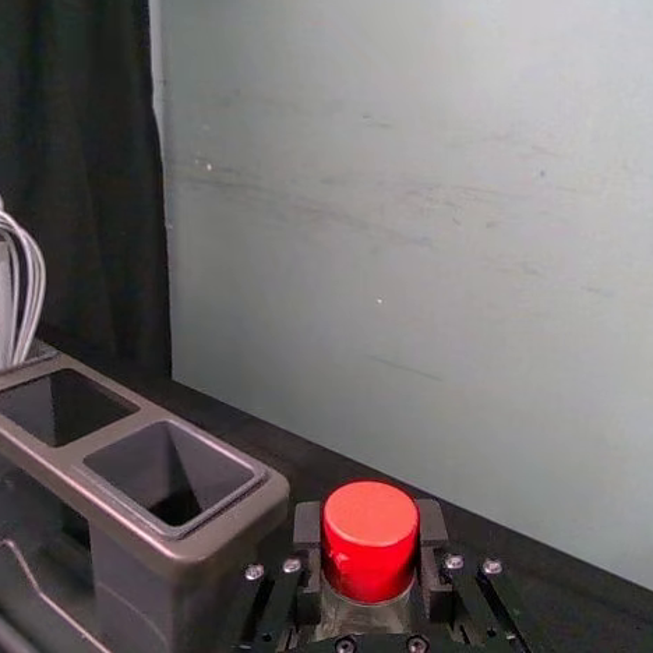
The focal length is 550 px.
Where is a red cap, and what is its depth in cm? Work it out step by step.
Pixel: (370, 540)
Opposite edges: (371, 480), (371, 604)
Size in pixels = 604 − 480 = 124 px
Actual size ≈ 3.1 cm
Distance = focal length × actual size ÷ size in pixels = 550 × 3.1 ÷ 124 = 13.8 cm
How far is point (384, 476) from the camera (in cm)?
50.2
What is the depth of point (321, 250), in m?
0.818
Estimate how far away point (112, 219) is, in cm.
90.6
